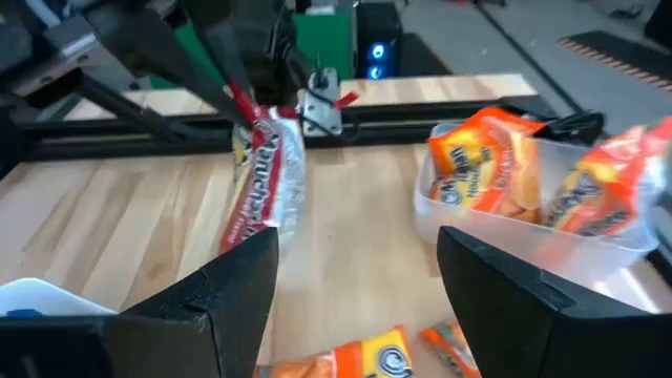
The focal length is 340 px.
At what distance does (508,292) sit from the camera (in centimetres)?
7.2

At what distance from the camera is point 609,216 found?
254mm

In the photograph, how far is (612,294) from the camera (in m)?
0.30

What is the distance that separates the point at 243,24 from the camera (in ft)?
1.14

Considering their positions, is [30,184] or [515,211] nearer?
[515,211]

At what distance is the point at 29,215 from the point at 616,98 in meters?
2.68

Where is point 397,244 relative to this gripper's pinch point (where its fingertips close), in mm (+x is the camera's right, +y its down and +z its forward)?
(52, 36, 233)

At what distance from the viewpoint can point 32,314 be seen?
0.713ft

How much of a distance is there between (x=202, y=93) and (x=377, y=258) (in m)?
0.22

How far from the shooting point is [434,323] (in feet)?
0.93

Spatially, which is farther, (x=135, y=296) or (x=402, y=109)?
(x=402, y=109)

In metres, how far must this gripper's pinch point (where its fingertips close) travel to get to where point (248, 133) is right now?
0.13

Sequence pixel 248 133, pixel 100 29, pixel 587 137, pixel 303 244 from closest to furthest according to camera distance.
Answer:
pixel 100 29 → pixel 248 133 → pixel 303 244 → pixel 587 137

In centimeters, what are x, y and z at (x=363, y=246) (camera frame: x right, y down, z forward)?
(2.9, 5.7, 34.3)

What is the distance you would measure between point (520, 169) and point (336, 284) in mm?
204

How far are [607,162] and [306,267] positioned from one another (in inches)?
10.22

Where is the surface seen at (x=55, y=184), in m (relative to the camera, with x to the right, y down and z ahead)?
(-0.347, -0.006, 0.421)

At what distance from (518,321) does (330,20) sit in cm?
119.4

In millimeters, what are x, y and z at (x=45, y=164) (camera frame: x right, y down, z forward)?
(-385, -33, 452)

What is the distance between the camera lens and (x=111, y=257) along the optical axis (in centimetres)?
34.1

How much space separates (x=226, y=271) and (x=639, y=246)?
31.2 cm

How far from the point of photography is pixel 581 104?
199.3 centimetres

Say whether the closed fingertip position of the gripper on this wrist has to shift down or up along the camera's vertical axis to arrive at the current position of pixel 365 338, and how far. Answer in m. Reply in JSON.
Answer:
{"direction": "down", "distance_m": 0.103}

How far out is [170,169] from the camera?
43.2cm

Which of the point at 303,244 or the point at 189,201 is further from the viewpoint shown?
the point at 189,201

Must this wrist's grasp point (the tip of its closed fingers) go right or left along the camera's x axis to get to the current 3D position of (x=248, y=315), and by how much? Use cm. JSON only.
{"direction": "left", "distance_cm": 3.0}

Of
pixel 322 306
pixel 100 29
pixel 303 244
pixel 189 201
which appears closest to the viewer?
pixel 100 29
